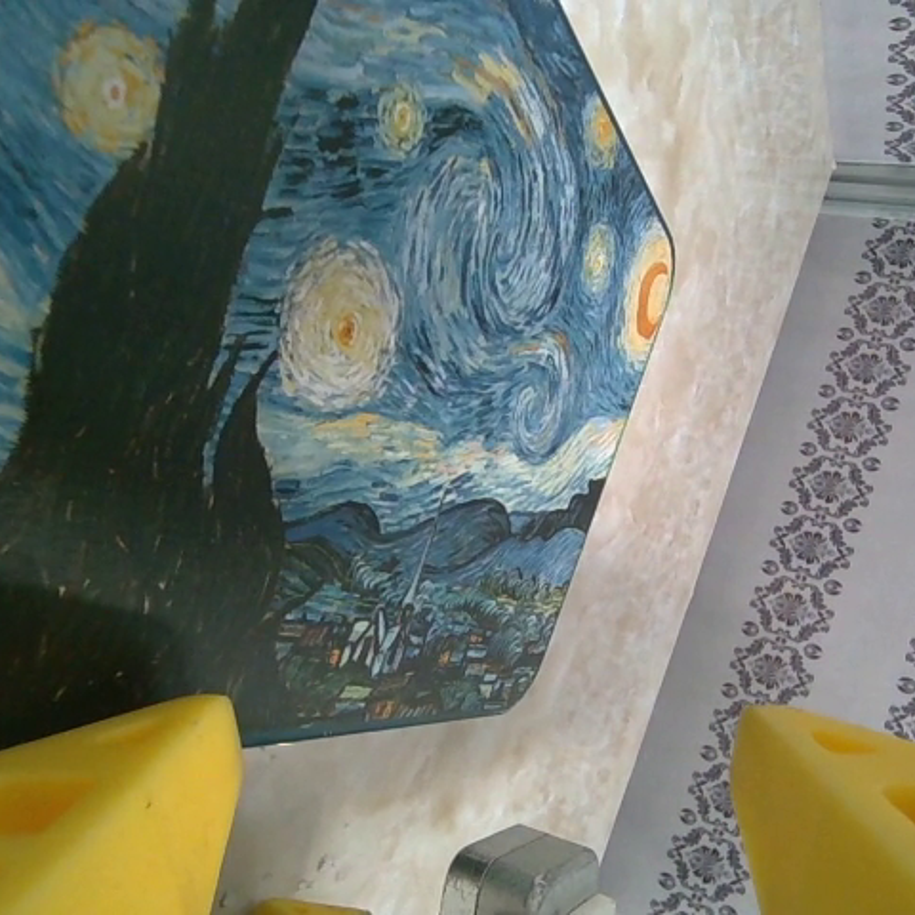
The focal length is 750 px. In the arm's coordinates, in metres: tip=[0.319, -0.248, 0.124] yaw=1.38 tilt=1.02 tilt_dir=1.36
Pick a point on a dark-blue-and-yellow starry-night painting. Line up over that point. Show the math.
Dark-blue-and-yellow starry-night painting: at (275, 294)
Spot straight below the gripper: (289, 641)
Error right in the picture ~ 0.006 m
Error up in the picture ~ 0.050 m
Picture right, in the arm's axes = (cos(yaw), sin(yaw)) = (cos(1.38), sin(1.38)) = (0.190, 0.982)
Picture up, in the arm's axes = (-sin(yaw), cos(yaw)) = (-0.982, 0.190)
Move = error right * picture right + error up * picture up = 0.006 * (0.190, 0.982) + 0.050 * (-0.982, 0.190) = (-0.048, 0.015) m
Target = tip + move = (0.319, -0.248) + (-0.048, 0.015) = (0.271, -0.233) m
Length of the move = sqrt((-0.048)**2 + 0.015**2) = 0.050 m
Lined up before the move (within 0.02 m)? 0.050 >= 0.02, so no
